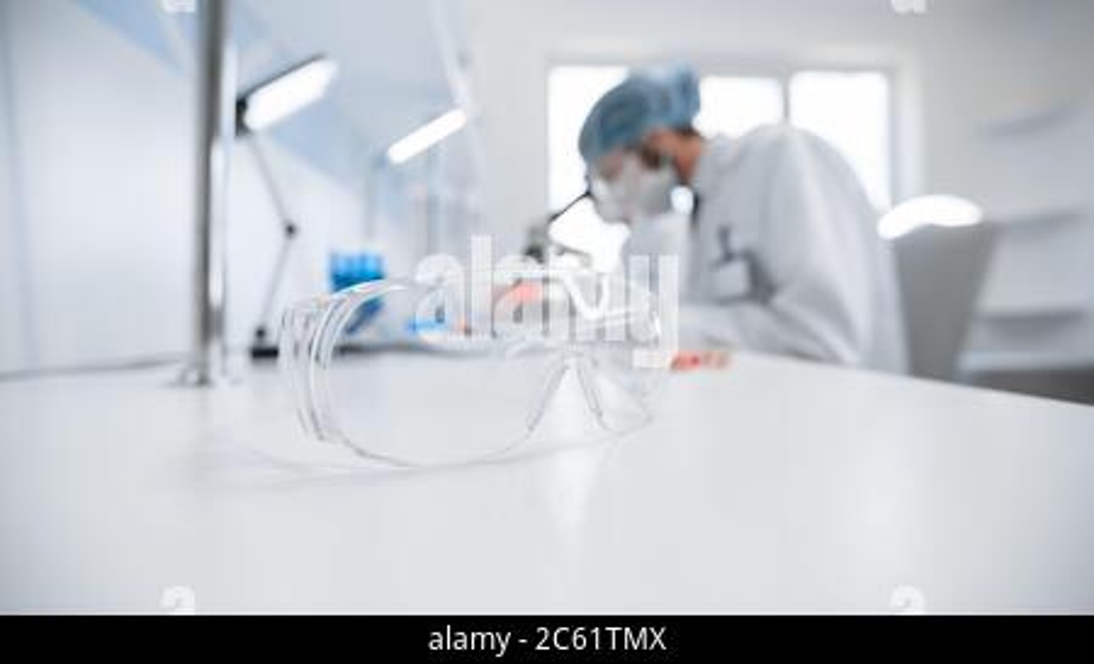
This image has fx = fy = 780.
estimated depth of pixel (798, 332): 118cm
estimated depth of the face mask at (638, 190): 147cm
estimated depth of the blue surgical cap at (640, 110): 136cm
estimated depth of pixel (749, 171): 122cm
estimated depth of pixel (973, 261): 133cm
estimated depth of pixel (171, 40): 81cm
